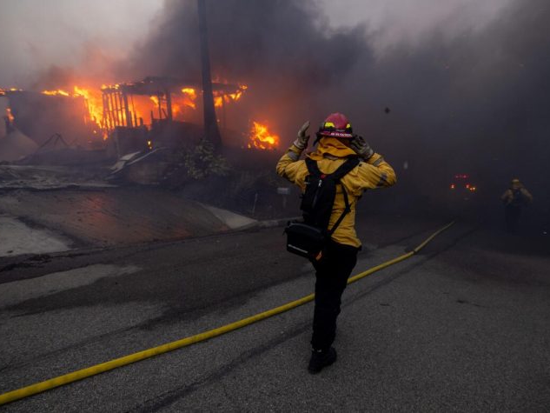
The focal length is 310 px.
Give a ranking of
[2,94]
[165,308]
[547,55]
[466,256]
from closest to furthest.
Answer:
1. [165,308]
2. [466,256]
3. [547,55]
4. [2,94]

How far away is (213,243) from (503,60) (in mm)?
19308

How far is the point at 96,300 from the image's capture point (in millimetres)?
3575

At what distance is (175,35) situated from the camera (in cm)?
2054

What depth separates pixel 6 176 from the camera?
10.2 metres

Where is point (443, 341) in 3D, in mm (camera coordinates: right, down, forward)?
(1641, 1311, 3019)

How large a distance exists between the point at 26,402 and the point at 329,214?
7.89ft

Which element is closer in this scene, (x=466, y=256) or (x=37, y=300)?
(x=37, y=300)

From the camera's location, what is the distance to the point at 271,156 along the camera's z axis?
1441 centimetres

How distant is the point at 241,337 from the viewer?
2885 mm

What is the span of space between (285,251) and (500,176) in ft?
60.2

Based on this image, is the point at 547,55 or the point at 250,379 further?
the point at 547,55

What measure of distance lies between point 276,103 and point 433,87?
9.99 m

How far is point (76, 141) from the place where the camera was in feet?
70.2

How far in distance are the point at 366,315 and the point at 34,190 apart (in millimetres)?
9343

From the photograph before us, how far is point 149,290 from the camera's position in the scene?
3905 millimetres

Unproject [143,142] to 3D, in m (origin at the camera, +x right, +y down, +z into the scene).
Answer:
(-6.77, -3.32, 16.03)

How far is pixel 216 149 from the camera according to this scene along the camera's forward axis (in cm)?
1328

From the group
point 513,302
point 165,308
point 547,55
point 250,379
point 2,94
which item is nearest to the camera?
point 250,379

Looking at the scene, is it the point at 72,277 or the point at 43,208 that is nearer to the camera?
the point at 72,277

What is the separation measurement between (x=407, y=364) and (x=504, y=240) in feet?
27.4

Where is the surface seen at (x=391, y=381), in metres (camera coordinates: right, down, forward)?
(0.90, 1.36, 2.41)

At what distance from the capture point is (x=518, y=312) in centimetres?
380
